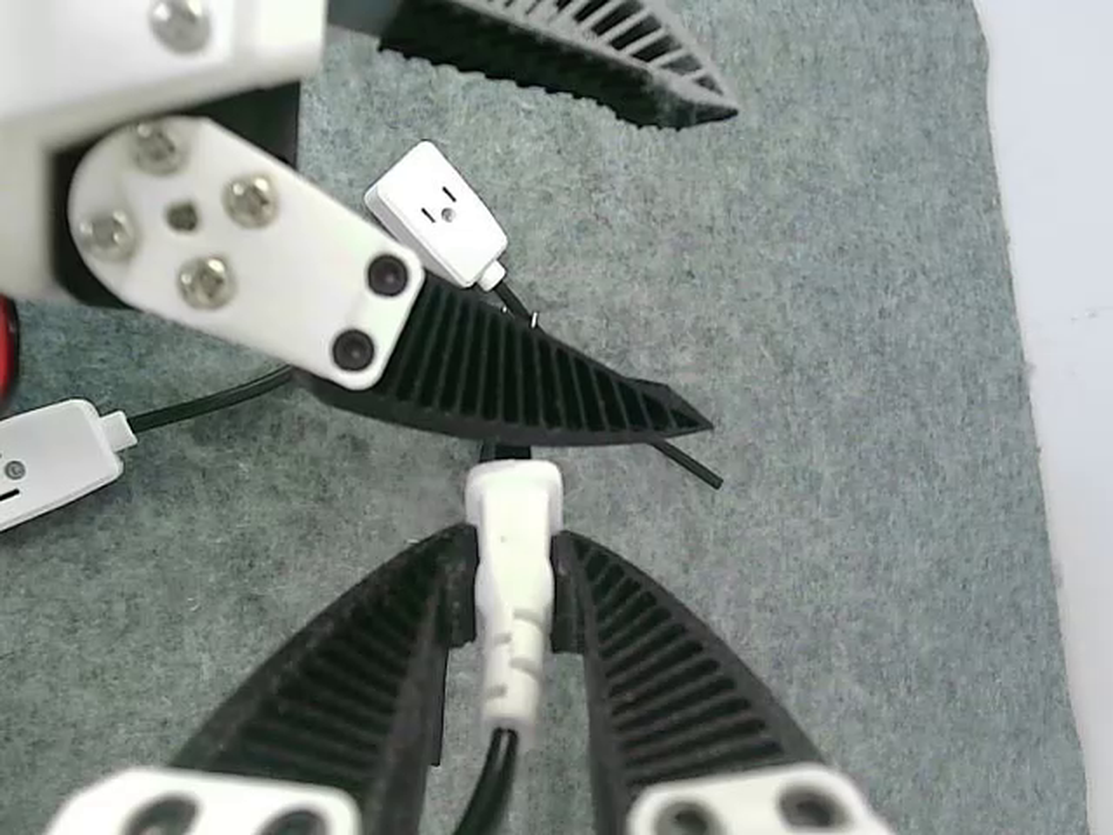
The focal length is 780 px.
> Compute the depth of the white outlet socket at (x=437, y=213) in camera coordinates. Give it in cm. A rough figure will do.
The depth is 29 cm.
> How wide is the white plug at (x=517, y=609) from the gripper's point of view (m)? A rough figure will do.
Somewhere near 0.01 m.
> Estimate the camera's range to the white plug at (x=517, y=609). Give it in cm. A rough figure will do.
Somewhere near 12 cm.
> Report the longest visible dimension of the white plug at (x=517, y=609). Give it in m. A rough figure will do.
About 0.04 m.
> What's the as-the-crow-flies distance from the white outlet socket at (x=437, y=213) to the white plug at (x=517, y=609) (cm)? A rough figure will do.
About 21 cm.
